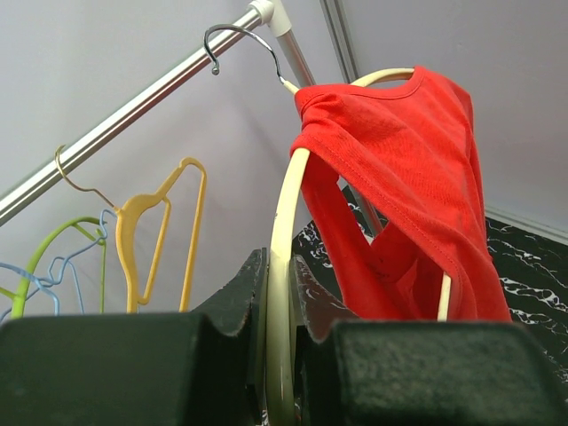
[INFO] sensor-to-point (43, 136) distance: 49.5 cm
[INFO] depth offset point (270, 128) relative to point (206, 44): 37.9 cm
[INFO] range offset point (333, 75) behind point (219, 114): 13.0 cm
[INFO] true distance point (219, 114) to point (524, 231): 63.1 cm
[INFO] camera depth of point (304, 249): 85.9 cm
